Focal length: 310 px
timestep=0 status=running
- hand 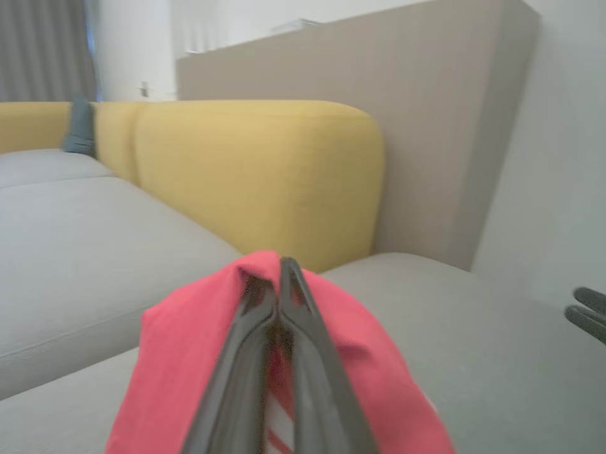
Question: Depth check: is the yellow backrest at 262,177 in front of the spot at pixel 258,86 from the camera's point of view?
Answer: Yes

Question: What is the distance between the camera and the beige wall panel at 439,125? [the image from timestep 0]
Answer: It's about 707 millimetres away.

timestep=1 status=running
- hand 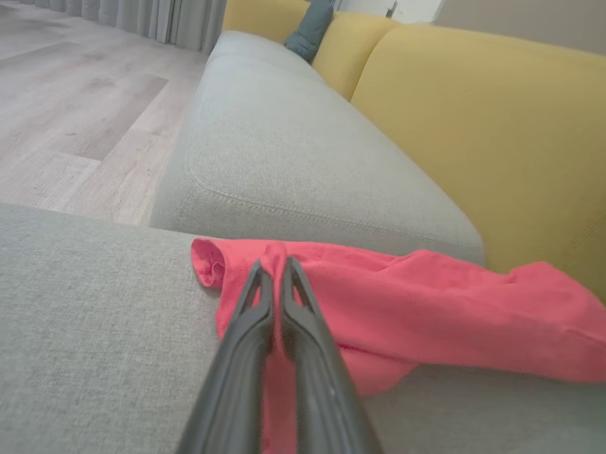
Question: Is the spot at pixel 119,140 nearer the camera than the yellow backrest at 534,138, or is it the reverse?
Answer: The closer one is the yellow backrest at 534,138.

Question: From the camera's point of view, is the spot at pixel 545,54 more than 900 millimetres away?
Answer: No

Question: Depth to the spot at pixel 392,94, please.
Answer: The depth is 1084 millimetres.

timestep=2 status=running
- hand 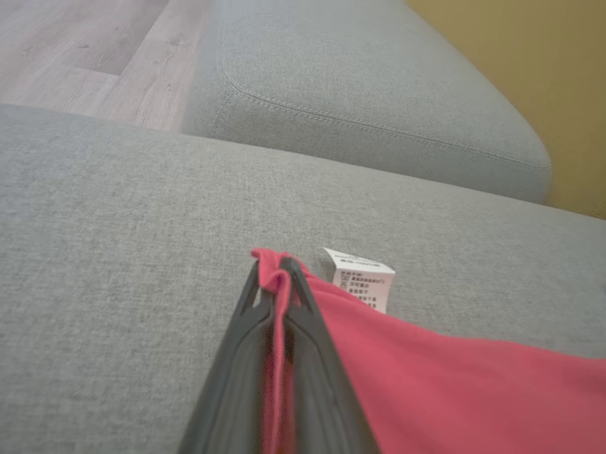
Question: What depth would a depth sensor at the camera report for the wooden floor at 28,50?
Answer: Around 822 millimetres.

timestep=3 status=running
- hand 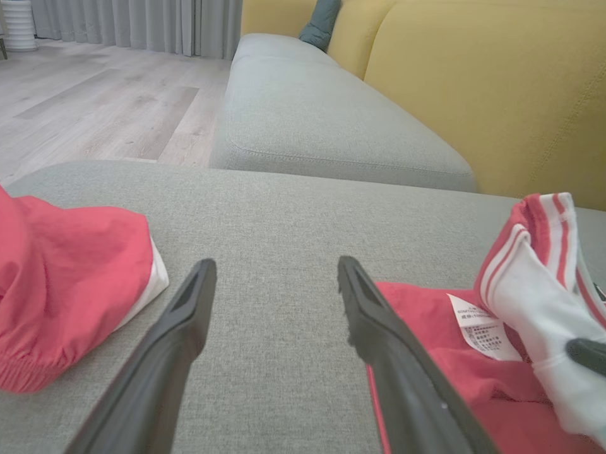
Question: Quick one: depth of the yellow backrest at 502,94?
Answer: Depth: 701 millimetres.

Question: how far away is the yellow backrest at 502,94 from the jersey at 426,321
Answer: Close to 695 millimetres.

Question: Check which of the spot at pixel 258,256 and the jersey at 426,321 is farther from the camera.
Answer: The spot at pixel 258,256.

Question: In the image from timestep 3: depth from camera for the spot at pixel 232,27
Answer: I'd say 3148 millimetres.

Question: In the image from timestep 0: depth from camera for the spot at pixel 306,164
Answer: The spot at pixel 306,164 sits about 627 millimetres away.

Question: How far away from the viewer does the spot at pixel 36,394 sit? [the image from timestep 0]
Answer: Roughly 299 millimetres from the viewpoint.

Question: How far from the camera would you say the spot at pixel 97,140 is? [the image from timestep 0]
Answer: 1876 millimetres, roughly.

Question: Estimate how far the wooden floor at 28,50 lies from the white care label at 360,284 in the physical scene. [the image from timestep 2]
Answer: About 1204 millimetres apart.

